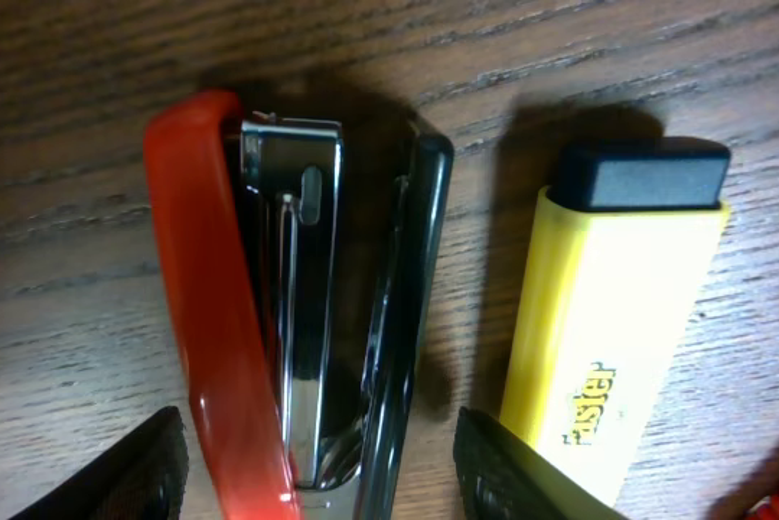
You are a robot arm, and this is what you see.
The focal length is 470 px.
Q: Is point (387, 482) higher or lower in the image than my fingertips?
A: lower
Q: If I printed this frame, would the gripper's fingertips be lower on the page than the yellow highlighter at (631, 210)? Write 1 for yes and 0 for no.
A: 1
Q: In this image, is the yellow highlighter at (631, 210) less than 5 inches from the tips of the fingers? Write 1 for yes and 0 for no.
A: 1
